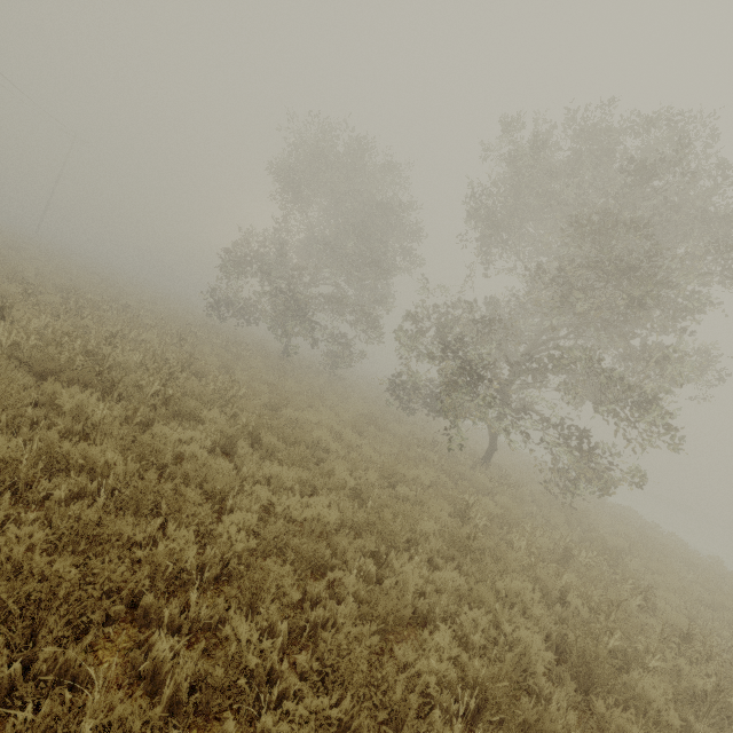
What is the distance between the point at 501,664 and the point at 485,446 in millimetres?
19180

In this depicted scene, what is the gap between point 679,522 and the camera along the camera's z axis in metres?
32.4

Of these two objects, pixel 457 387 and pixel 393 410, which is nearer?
pixel 457 387

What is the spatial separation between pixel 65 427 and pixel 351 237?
16628 millimetres

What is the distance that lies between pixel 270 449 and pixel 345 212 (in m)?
17.1

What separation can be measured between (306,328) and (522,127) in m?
12.6

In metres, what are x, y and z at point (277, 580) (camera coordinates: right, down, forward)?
(-0.90, 2.17, 3.71)

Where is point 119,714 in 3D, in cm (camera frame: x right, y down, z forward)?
(-147, 208, 219)

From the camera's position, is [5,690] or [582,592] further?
[582,592]

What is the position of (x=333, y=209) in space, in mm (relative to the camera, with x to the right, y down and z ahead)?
(-2090, -10084, 23469)

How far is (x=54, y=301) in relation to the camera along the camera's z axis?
35.1ft

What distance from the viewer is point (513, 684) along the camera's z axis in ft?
11.4

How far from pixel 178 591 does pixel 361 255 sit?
17721mm

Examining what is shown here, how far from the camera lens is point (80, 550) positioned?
3.40 metres

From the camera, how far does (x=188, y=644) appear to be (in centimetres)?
317

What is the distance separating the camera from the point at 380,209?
19016 millimetres

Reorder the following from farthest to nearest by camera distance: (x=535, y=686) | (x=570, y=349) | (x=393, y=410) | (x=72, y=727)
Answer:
1. (x=393, y=410)
2. (x=570, y=349)
3. (x=535, y=686)
4. (x=72, y=727)

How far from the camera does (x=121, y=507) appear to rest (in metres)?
4.49

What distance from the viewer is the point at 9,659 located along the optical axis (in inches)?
100

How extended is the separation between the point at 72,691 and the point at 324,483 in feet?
15.2

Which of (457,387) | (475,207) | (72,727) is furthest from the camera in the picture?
(475,207)

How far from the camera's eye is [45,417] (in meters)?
5.40

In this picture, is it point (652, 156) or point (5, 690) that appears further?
point (652, 156)
